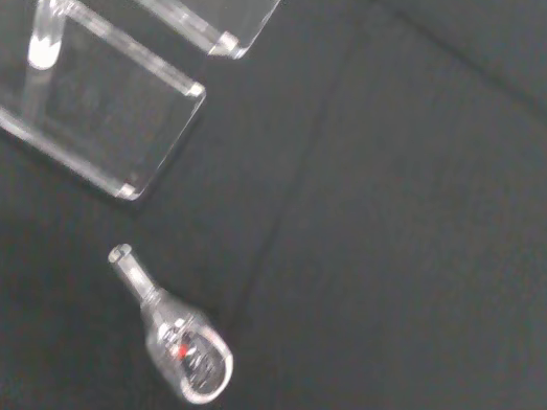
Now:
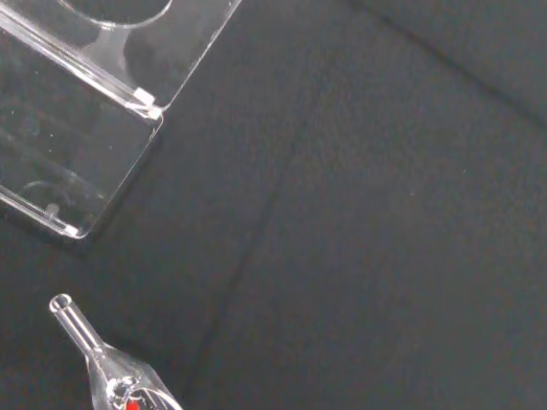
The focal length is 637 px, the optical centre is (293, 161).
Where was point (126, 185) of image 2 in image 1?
[172, 154]
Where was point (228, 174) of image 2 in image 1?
[261, 148]
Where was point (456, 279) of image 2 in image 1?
[466, 251]
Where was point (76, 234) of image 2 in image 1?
[129, 196]
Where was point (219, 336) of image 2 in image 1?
[255, 291]
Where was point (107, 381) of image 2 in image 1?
[160, 324]
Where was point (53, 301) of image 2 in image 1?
[112, 253]
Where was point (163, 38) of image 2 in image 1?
[241, 1]
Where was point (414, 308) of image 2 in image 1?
[428, 275]
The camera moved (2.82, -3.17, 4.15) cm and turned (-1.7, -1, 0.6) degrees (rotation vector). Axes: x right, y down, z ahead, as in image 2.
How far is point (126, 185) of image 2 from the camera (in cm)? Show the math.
In image 1: (172, 154)
Lens distortion: small
Without the rotation = (172, 154) rotated by (1.7, 1, -0.6) degrees = (183, 136)
Parallax in x = 183 - 126 = 57 px
Pixels from centre = 183 - 293 = -110 px
Depth = (focal length × move right - pixels from centre × move ahead) / parallax = (637 × 2.82 - (-110) × 4.15) / 57 = (1796.34 - (-456.5)) / 57 = 2252.84 / 57 = 39.5 cm
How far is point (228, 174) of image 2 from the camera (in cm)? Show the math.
In image 1: (261, 148)
Lens distortion: small
Without the rotation = (261, 148) rotated by (1.7, 1, -0.6) degrees = (272, 129)
Parallax in y = 129 - 174 = -45 px
Pixels from centre = 129 - 161 = -32 px
Depth = (focal length × move down - pixels from centre × move ahead) / parallax = (637 × (-3.17) - (-32) × 4.15) / (-45) = (-2019.29 - (-132.8)) / (-45) = -1886.49 / (-45) = 41.9 cm
